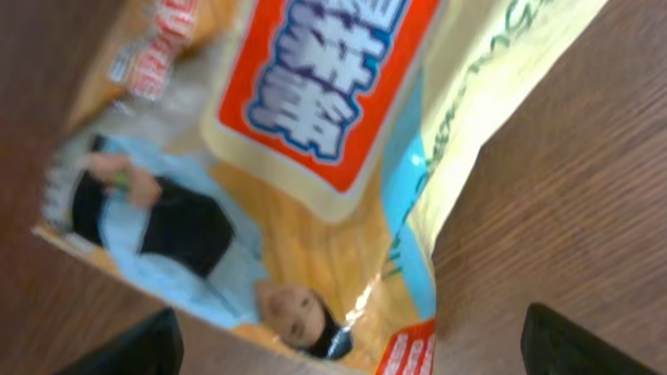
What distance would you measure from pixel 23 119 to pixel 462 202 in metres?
0.187

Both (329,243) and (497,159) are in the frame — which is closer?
(329,243)

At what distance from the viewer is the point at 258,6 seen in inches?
3.73

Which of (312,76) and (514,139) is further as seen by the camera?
(514,139)

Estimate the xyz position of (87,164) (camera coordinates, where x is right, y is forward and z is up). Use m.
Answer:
(-0.068, 0.117, 0.006)

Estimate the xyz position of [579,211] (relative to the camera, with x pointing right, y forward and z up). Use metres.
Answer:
(0.072, 0.115, -0.007)

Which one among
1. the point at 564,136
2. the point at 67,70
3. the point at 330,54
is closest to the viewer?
the point at 330,54

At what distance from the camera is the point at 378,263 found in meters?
0.095

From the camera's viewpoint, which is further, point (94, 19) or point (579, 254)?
point (94, 19)

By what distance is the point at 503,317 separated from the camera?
0.132 metres

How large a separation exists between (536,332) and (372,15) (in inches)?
3.02

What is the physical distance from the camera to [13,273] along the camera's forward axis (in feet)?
0.699

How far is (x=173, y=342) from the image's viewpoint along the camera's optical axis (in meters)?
0.094

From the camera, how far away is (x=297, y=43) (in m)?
0.093

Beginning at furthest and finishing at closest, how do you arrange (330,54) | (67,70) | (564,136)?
1. (67,70)
2. (564,136)
3. (330,54)

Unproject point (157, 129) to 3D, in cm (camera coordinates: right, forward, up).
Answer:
(-4.6, 11.0, 1.5)

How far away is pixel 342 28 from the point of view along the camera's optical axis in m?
0.089

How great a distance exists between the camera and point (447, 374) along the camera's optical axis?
5.67 inches

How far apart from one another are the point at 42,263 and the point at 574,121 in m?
0.234

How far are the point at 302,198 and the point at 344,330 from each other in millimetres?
33

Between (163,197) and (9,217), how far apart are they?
14.3 cm

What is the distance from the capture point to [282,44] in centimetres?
9.5

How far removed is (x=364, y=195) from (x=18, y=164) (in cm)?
17.8
